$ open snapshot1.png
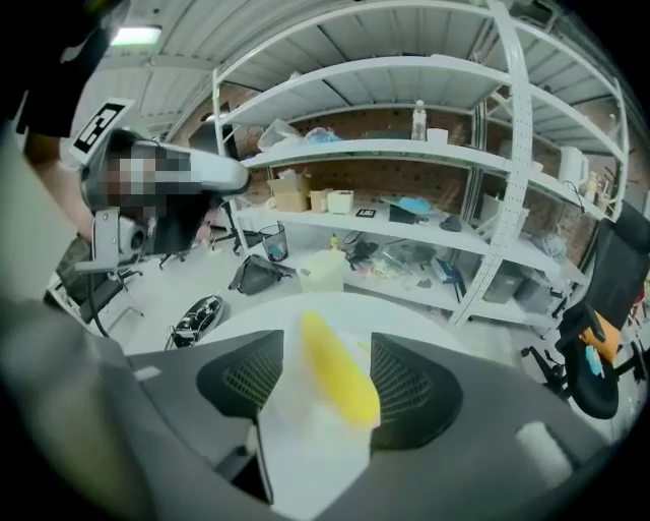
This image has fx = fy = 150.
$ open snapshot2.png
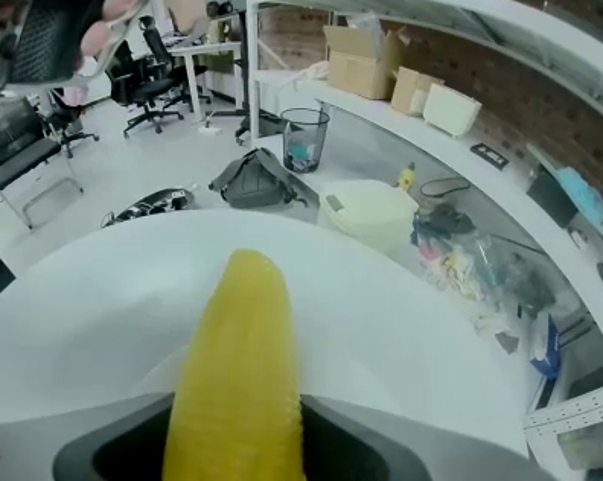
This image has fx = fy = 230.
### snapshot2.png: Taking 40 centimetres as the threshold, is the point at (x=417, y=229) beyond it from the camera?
Yes

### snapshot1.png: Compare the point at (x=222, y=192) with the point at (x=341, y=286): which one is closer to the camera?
point at (x=222, y=192)

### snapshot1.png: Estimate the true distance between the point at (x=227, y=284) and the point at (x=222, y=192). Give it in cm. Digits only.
153.7

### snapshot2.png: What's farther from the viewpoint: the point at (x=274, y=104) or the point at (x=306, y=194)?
point at (x=274, y=104)

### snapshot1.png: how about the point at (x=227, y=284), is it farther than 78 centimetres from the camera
Yes

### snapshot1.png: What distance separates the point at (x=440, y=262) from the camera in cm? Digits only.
99.2

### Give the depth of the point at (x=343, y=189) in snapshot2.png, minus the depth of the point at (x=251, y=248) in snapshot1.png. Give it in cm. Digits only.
-79.4

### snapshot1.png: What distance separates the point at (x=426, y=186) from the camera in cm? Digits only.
103.4

